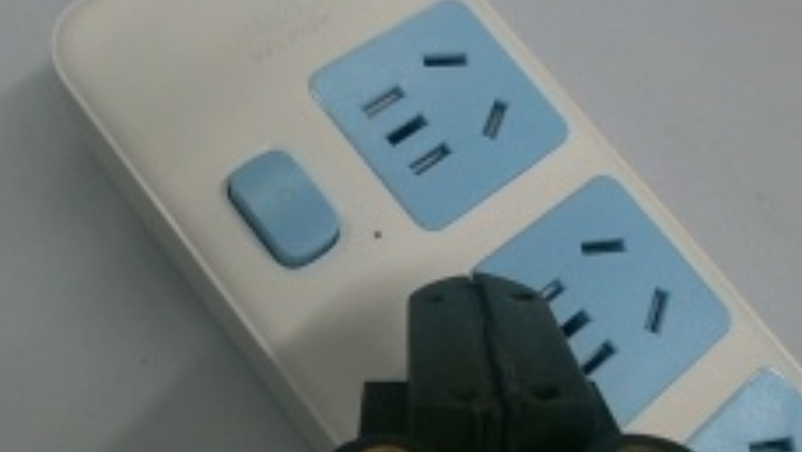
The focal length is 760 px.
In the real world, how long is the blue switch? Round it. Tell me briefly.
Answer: End to end, the blue switch spans about 2 centimeters.
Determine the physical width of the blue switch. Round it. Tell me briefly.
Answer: Width-wise, the blue switch comes in at 1 centimeter.
